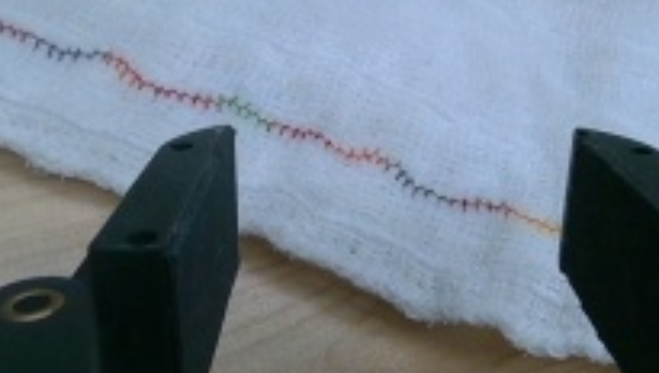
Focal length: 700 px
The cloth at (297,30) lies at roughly 0.17 m from the camera.
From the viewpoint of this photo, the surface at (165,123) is 0.15 m away.
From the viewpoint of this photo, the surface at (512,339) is 0.14 m away.
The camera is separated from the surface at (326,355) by 0.14 m.
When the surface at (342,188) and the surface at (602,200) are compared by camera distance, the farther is the surface at (342,188).
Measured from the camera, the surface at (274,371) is 0.13 m away.
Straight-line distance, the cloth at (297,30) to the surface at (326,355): 0.08 m.
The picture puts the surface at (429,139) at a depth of 0.16 m.
